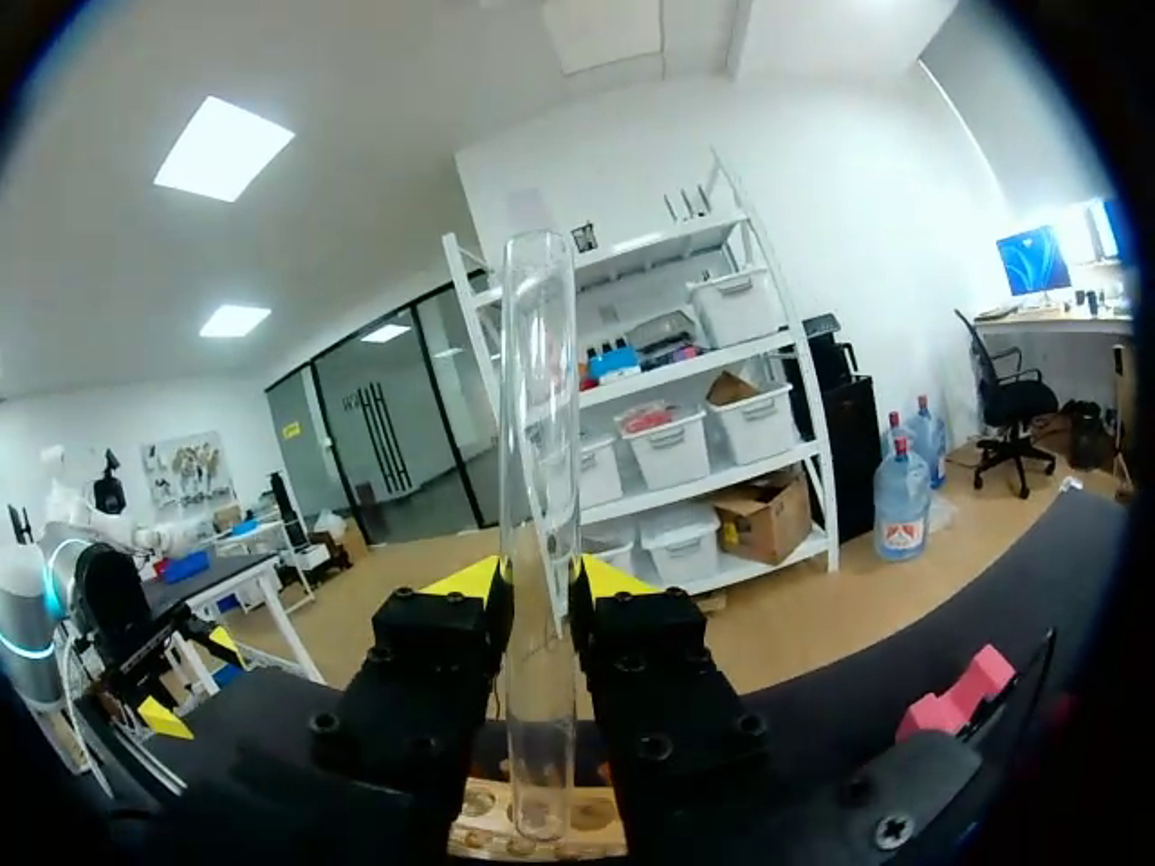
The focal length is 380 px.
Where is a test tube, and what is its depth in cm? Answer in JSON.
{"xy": [538, 507], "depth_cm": 9.5}
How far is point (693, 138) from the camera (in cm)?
151.0
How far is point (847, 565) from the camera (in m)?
1.149
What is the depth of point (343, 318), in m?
3.552
